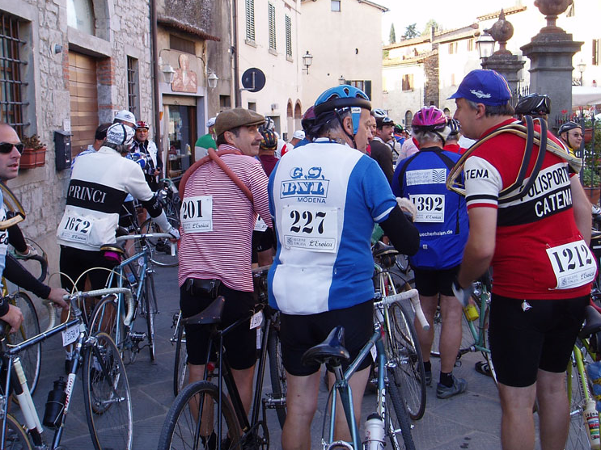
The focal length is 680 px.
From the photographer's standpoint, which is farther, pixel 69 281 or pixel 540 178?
pixel 69 281

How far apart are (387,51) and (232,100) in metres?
51.5

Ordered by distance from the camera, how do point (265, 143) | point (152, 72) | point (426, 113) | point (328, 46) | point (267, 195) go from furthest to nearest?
point (328, 46) → point (152, 72) → point (265, 143) → point (426, 113) → point (267, 195)

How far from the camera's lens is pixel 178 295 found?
800 cm

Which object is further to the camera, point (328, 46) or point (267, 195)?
point (328, 46)

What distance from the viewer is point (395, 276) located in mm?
5446

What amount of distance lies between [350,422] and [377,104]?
143 feet

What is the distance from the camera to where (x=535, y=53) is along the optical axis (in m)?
10.3

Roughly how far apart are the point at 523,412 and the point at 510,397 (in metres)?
0.08

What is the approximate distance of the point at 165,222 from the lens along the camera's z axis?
5074mm

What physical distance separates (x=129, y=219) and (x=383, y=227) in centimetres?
526

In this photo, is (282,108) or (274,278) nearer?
(274,278)

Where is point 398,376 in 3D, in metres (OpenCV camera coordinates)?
(0.62, 0.96, 4.30)

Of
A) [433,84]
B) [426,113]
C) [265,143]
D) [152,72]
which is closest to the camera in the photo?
[426,113]

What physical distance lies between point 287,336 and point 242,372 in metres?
0.85

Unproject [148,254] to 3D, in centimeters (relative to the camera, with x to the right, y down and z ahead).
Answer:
(-126, 24, 566)

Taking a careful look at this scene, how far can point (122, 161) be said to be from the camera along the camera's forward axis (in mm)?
4949

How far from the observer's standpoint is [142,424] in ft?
14.8

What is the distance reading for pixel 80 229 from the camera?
15.8 ft

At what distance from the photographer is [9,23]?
718cm

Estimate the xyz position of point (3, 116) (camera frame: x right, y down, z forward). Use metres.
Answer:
(-3.03, -1.11, 6.97)

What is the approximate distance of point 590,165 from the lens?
9926mm

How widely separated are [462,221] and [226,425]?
2231 mm
